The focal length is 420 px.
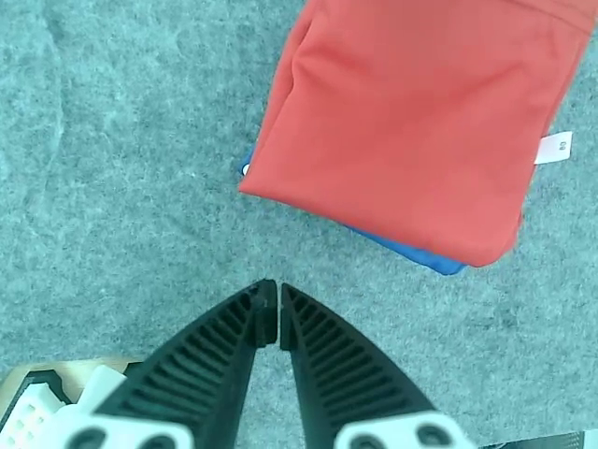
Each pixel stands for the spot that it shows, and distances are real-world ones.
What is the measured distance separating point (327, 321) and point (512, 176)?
156 mm

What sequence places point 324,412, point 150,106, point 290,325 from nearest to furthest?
point 324,412, point 290,325, point 150,106

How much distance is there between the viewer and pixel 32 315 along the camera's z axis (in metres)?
0.24

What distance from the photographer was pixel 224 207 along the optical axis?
0.844ft

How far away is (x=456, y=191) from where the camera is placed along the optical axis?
219mm

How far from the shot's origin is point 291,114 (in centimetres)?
21.3

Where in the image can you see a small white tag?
(558, 148)

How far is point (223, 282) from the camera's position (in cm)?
26.4

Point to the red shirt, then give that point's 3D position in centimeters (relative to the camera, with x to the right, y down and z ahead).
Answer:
(420, 113), at (5.8, -5.8, 21.8)

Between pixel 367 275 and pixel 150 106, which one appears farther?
pixel 367 275

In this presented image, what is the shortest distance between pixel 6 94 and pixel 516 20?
27.1 centimetres

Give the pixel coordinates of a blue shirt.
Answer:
[411,250]

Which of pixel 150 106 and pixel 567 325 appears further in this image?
pixel 567 325

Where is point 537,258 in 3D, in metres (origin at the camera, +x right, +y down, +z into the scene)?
(0.171, 0.025, 0.315)

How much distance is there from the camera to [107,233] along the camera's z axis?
0.24m

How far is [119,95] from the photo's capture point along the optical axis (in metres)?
0.23

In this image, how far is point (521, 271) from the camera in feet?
1.03

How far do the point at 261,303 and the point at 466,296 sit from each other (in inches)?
8.92

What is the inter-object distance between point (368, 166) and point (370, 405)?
149 mm

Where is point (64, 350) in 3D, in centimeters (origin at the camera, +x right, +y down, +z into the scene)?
(-14.3, 7.4, 24.9)
